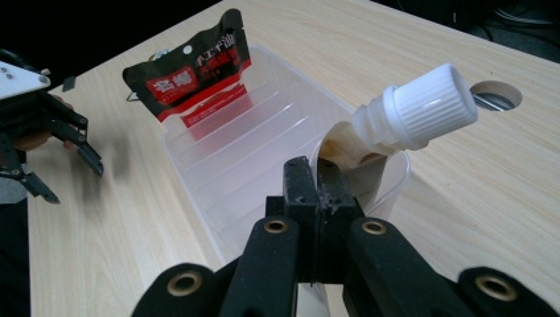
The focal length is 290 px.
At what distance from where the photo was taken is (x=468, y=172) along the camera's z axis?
0.886 ft

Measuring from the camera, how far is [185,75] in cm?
26.3

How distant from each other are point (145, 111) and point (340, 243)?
434mm

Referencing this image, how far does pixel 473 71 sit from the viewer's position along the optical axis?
346 mm

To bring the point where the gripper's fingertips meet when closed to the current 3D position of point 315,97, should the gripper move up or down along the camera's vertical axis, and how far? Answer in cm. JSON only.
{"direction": "up", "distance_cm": 6.1}

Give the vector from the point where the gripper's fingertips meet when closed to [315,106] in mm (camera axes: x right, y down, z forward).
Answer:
(23, -54, 148)

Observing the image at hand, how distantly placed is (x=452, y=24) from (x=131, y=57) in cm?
141.5

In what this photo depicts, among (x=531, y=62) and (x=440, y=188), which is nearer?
(x=440, y=188)

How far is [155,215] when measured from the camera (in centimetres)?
31.6

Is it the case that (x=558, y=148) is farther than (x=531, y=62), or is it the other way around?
(x=531, y=62)

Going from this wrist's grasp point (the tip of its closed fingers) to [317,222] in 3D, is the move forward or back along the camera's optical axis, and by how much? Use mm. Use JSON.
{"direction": "back", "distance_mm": 34}

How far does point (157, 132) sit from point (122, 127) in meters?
0.071

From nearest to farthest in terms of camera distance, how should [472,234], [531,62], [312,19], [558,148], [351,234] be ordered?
[351,234]
[472,234]
[558,148]
[531,62]
[312,19]

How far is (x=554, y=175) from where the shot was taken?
0.251 metres

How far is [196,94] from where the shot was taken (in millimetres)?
287

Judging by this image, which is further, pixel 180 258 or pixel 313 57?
pixel 313 57

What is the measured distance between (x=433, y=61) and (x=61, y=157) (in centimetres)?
53.6

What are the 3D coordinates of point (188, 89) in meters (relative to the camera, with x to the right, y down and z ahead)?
(-0.089, -0.067, 0.278)

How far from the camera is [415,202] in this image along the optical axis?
0.262 m

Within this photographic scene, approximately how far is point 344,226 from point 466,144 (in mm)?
274

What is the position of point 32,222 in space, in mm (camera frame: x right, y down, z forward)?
(-303, 79, 349)

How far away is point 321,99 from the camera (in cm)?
24.7

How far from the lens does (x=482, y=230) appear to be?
0.236 m

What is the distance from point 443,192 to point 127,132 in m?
0.409

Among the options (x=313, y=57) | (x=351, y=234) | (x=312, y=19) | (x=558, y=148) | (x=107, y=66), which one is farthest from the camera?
(x=107, y=66)

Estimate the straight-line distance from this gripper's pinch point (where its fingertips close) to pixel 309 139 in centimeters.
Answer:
15.8

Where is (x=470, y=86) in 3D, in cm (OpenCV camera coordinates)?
(22.4, -8.4, 33.4)
